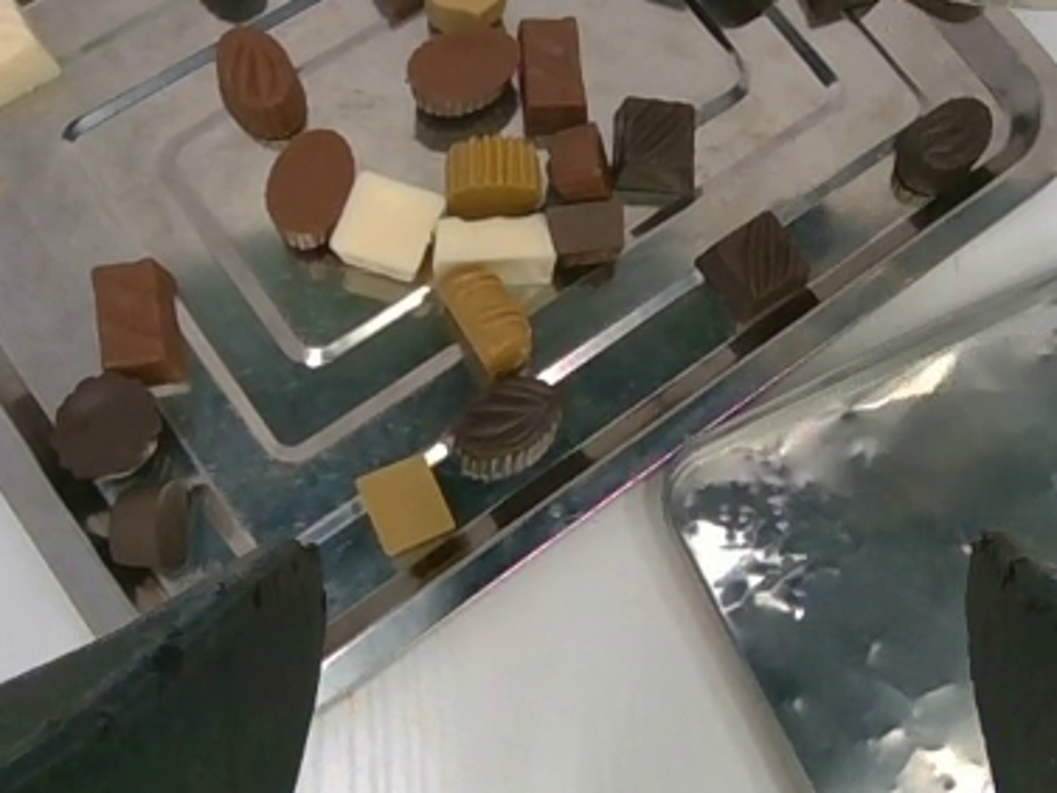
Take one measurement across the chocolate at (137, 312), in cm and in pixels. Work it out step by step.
Physical size ≈ 3.6 cm
Edge pixels: (131, 261), (147, 384)
Apparent size = √((147 − 131)² + (384 − 261)²) = 124 px
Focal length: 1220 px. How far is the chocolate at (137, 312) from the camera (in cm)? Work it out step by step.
Depth = focal length × physical size / apparent size = 1220 × 3.6 / 124 = 35.4 cm
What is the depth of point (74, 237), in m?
0.363
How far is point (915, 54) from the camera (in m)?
0.416
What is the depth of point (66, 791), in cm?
8.2
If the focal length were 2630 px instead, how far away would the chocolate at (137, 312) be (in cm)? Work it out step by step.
Depth = focal length × physical size / apparent size = 2630 × 3.6 / 124 = 76.4 cm
